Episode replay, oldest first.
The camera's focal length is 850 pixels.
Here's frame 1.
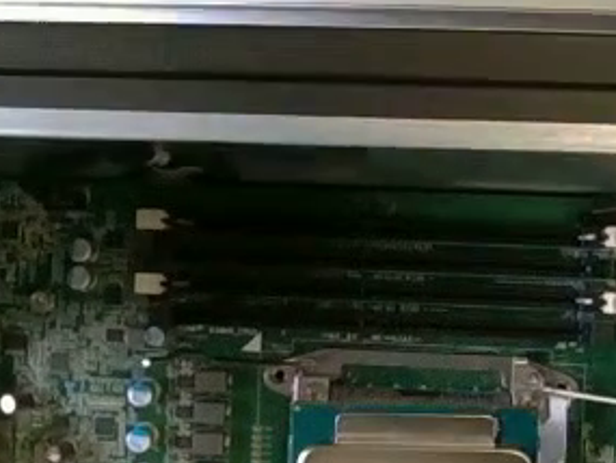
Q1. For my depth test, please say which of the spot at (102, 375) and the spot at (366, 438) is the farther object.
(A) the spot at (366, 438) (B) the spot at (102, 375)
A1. (B) the spot at (102, 375)

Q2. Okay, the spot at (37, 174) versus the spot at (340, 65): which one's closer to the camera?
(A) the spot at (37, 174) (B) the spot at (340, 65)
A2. (B) the spot at (340, 65)

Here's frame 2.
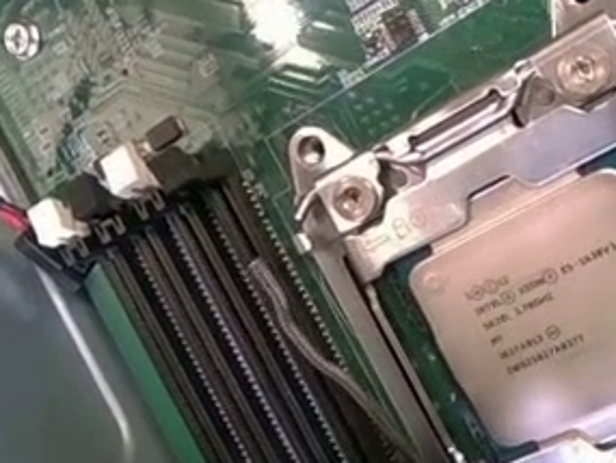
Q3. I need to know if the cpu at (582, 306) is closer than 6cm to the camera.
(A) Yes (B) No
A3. (B) No

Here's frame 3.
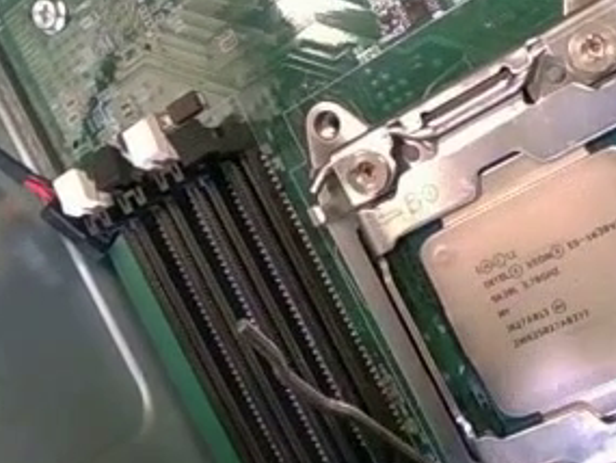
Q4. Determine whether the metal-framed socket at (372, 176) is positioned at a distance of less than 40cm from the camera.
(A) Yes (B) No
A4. (A) Yes

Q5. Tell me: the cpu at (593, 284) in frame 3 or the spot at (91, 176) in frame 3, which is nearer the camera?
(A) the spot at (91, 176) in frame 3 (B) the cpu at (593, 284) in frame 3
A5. (B) the cpu at (593, 284) in frame 3

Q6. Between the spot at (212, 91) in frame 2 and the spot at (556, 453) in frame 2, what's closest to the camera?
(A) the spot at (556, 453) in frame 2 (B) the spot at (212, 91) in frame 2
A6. (A) the spot at (556, 453) in frame 2

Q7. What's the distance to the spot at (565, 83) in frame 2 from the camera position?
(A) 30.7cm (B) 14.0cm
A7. (B) 14.0cm

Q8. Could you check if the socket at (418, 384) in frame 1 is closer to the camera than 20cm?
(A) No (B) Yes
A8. (A) No

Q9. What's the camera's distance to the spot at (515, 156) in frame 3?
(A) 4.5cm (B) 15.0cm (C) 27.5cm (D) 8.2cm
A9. (B) 15.0cm

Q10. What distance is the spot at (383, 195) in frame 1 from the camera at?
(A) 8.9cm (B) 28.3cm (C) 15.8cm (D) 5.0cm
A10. (B) 28.3cm

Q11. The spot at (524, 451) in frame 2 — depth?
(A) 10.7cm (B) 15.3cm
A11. (B) 15.3cm

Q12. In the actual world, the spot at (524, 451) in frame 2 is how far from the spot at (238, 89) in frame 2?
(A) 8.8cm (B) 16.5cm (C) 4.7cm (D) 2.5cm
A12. (A) 8.8cm

